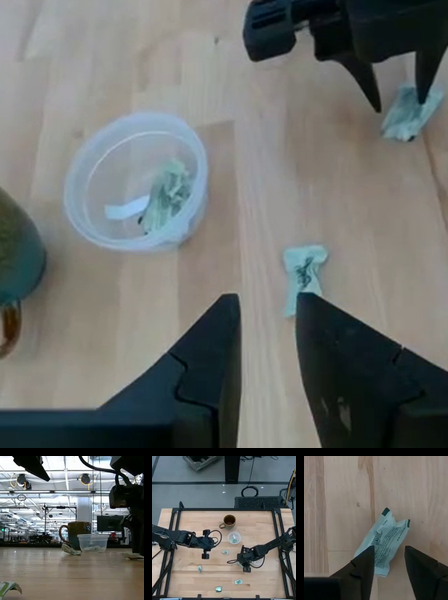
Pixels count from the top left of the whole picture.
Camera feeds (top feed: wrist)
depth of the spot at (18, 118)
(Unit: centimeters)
about 44 cm
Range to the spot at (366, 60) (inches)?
about 10 in
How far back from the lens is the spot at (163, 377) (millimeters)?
about 65 mm
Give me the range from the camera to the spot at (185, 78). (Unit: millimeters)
about 410 mm
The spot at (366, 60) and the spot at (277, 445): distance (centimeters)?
about 23 cm
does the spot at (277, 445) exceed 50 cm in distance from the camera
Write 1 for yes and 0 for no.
0
